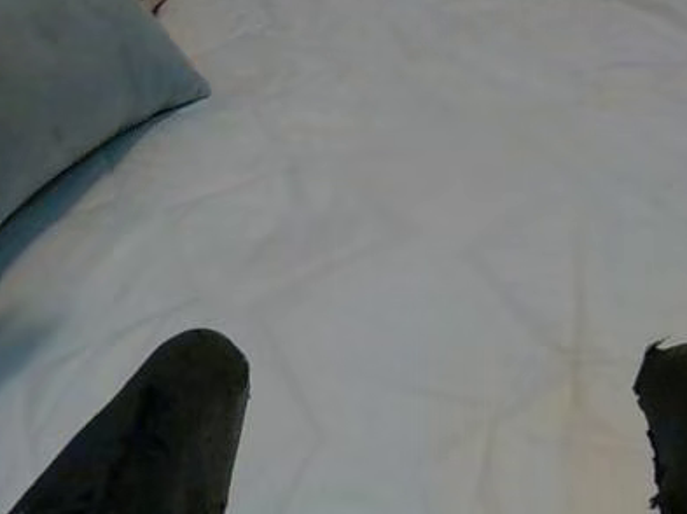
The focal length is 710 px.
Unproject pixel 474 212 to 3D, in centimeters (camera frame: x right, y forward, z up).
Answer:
(7.1, 37.9, 2.3)

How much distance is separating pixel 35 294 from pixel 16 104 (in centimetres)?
10.3

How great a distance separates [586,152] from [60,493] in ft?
1.269

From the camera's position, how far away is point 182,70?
52.7 centimetres

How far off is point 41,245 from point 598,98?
34.9 cm

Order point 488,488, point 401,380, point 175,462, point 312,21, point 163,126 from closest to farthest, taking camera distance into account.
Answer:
point 175,462, point 488,488, point 401,380, point 163,126, point 312,21

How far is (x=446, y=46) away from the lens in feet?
1.776

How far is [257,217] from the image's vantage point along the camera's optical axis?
40.8 cm

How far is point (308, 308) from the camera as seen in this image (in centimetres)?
34.2

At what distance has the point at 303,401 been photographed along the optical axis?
0.983ft

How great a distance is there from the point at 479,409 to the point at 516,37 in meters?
0.346

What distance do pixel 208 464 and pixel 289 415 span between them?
21.2 centimetres

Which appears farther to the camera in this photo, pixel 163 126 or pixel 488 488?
pixel 163 126

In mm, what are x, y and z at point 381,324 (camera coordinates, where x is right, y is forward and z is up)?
(18, 326, -32)

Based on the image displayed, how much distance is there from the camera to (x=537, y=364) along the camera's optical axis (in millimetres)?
293

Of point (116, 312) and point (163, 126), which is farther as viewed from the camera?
point (163, 126)

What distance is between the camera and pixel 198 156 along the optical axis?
0.471 metres

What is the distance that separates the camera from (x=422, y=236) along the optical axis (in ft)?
1.217

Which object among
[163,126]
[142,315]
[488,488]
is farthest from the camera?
[163,126]

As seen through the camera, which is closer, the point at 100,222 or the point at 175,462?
the point at 175,462

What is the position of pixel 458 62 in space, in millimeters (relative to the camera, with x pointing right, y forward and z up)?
(84, 518, 140)

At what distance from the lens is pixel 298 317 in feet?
1.113

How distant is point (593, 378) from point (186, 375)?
23.2cm
